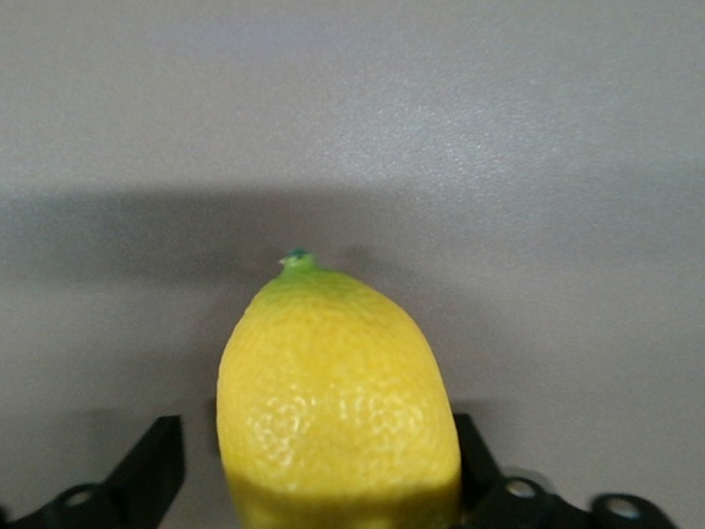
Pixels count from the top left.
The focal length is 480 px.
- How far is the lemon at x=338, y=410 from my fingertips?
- 2.5in
